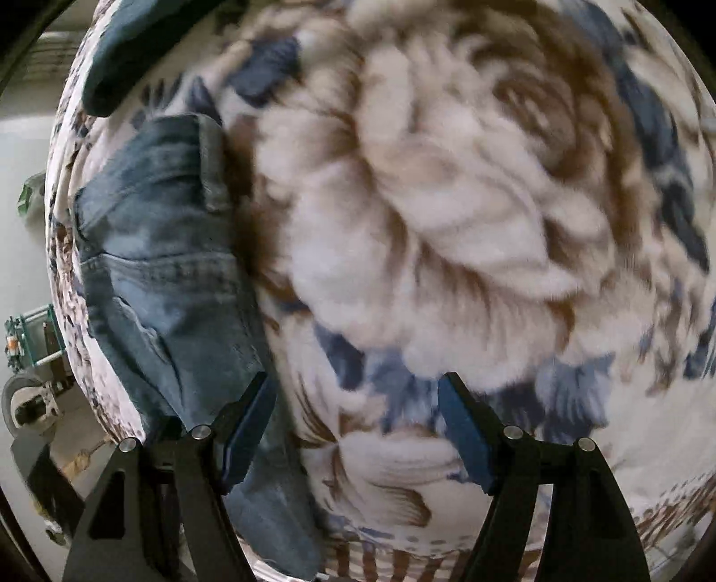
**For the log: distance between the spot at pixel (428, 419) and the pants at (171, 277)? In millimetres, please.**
Straight line: 142mm.

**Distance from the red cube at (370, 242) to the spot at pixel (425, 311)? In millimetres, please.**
I don't see the red cube anywhere in the frame.

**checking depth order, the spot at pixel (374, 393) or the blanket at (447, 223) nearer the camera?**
That's the blanket at (447, 223).

